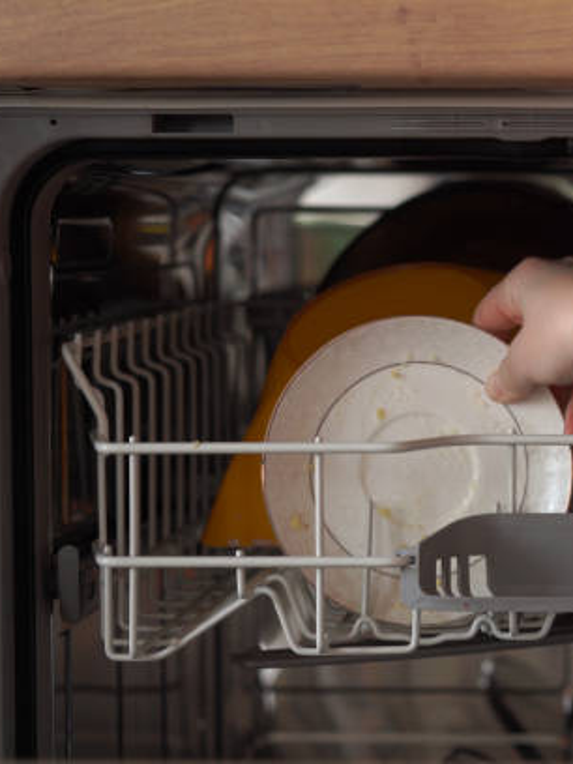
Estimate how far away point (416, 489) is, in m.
1.287
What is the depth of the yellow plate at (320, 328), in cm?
136.8
